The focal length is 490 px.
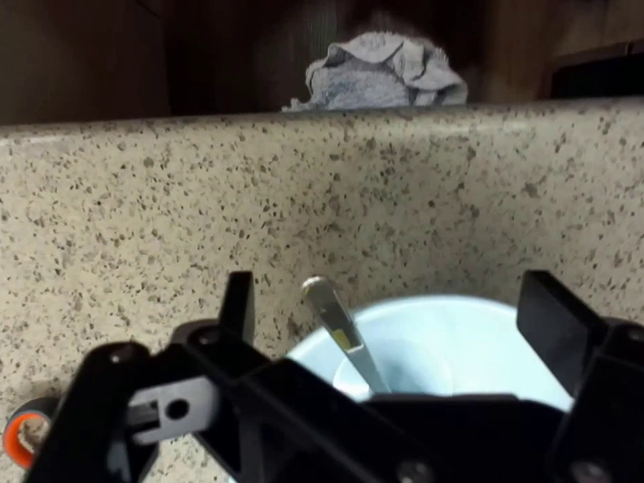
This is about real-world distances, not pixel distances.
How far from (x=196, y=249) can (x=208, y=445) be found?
178 millimetres

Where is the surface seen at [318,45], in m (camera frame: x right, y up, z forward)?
(-0.007, 0.421, 1.061)

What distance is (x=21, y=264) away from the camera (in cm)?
27.1

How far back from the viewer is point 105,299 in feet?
0.919

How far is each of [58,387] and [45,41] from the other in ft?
1.092

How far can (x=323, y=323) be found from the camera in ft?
0.648

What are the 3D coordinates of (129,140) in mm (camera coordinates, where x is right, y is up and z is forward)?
(-104, 54, 261)

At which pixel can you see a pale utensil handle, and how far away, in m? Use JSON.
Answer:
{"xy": [335, 315], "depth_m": 0.197}

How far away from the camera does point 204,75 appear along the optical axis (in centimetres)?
104.7

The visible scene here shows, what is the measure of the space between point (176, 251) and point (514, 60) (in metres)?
1.038

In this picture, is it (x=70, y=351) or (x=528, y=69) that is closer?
(x=70, y=351)

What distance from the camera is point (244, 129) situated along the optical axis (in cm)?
26.5

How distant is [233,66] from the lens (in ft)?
3.454

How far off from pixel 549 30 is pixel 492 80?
15.1cm

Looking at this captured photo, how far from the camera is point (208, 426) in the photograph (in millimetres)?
115

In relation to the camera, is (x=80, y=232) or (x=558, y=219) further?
(x=558, y=219)

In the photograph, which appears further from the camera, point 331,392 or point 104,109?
point 104,109

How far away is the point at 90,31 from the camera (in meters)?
0.572
